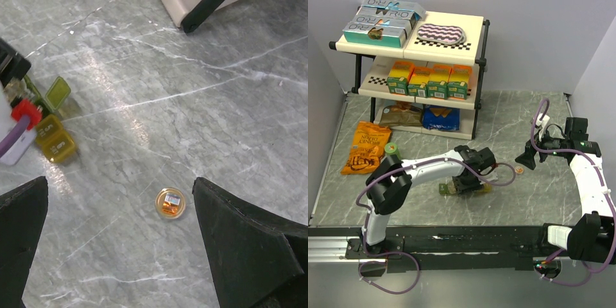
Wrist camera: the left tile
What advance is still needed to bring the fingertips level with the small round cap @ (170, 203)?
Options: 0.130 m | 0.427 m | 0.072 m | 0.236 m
0.072 m

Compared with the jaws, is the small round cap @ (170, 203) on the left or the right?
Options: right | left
right

